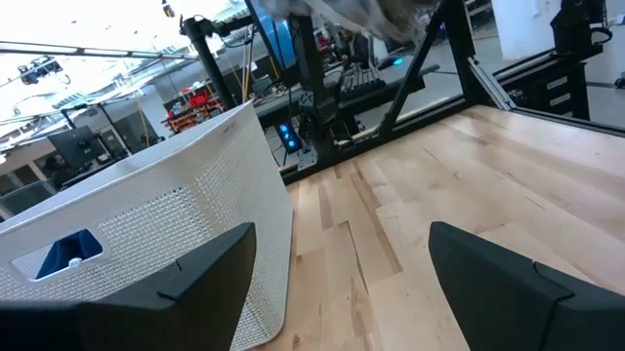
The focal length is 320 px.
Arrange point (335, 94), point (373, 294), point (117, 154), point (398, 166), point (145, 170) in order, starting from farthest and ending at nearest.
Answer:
point (117, 154)
point (335, 94)
point (398, 166)
point (373, 294)
point (145, 170)

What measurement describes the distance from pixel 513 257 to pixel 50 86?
564.9 centimetres

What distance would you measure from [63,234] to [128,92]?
5.00 meters

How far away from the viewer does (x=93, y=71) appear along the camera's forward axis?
169.36 inches

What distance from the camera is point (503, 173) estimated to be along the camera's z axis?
0.44 metres

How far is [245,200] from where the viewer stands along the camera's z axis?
35.8 cm

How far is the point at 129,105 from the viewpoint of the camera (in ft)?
14.56

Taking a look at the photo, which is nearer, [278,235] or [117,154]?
[278,235]

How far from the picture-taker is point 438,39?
753mm

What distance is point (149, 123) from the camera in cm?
455.7

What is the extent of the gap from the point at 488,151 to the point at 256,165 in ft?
1.22

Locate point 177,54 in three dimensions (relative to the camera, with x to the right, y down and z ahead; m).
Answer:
(-1.979, -1.784, 4.504)

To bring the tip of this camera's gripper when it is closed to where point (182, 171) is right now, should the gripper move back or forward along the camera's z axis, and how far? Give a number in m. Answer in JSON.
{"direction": "forward", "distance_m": 0.146}

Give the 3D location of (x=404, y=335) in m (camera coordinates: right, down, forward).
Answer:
(0.080, 0.140, 0.279)

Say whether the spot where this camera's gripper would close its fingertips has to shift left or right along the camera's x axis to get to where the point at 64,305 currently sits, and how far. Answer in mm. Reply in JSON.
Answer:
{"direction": "left", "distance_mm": 38}

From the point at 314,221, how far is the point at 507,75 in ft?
1.97

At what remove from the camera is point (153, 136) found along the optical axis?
461.0cm

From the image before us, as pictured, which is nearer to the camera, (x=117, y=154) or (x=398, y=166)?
(x=398, y=166)

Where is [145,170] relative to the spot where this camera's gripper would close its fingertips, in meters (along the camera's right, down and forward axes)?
(-0.144, -0.026, 0.138)

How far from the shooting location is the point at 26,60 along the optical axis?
405.0cm

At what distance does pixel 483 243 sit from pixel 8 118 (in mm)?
5739

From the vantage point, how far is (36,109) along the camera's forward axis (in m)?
4.20

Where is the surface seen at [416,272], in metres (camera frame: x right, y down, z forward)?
(0.109, 0.102, 0.341)

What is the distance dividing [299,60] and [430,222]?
43.9 cm

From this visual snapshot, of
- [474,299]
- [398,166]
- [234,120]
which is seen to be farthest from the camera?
[398,166]

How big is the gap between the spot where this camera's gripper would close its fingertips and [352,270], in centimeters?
29.7

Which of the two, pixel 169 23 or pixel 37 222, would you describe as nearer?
pixel 37 222
